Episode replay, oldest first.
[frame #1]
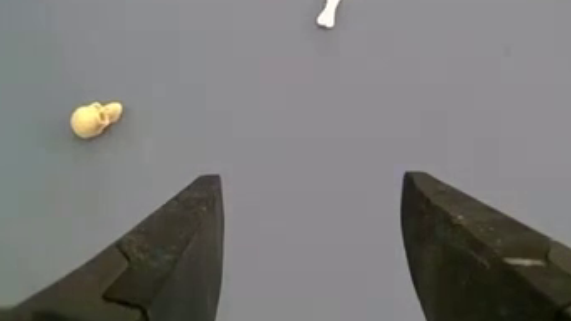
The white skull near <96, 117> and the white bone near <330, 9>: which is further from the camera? white bone
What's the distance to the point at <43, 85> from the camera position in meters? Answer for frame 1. 0.264
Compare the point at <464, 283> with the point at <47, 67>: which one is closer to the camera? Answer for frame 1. point at <464, 283>
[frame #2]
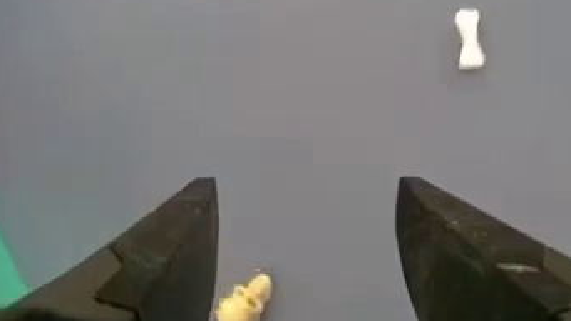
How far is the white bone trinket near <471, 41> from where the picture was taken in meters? 0.220
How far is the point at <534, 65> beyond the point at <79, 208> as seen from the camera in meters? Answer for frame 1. 0.053
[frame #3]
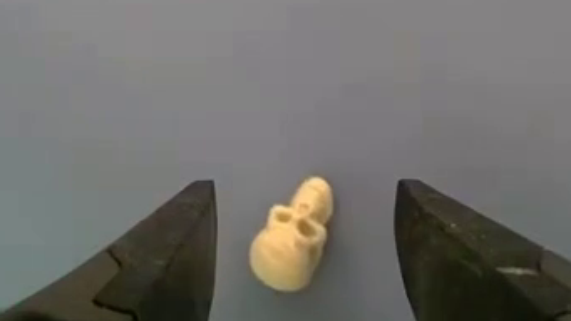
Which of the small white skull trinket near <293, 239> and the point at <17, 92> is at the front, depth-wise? small white skull trinket near <293, 239>
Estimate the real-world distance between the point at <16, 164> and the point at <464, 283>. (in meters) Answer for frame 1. 0.229
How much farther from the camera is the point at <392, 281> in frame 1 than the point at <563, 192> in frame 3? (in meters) 0.145
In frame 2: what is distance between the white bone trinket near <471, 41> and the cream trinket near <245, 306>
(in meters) 0.137
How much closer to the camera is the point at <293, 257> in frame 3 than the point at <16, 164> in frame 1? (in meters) 0.133
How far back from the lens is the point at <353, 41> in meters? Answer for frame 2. 0.238
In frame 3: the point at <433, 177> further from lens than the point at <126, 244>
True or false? true
